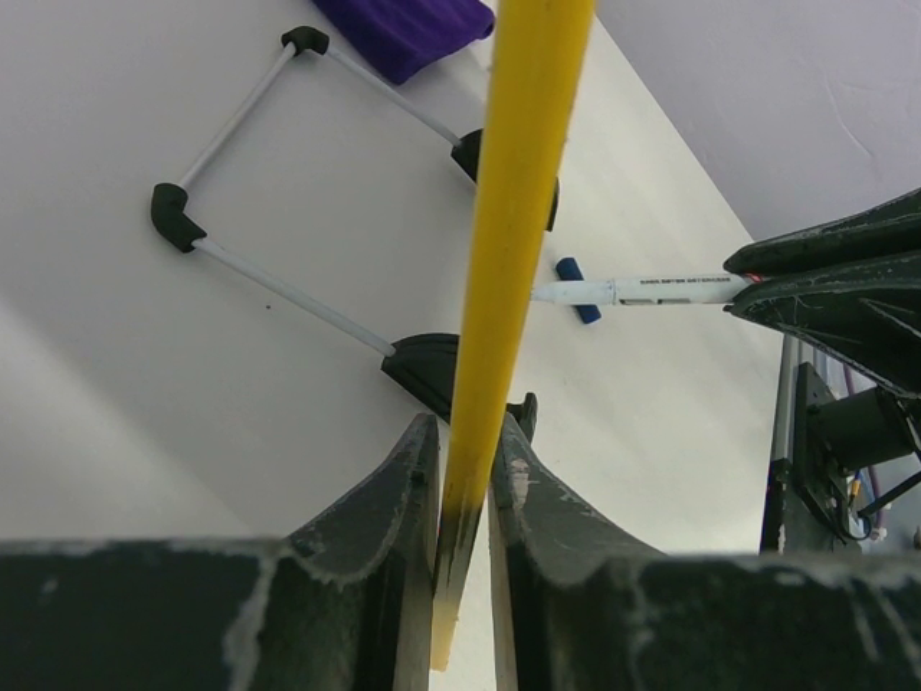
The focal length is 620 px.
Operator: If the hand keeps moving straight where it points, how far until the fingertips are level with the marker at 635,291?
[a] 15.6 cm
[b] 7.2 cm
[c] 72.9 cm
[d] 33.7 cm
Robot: b
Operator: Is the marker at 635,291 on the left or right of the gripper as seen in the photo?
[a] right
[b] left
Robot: a
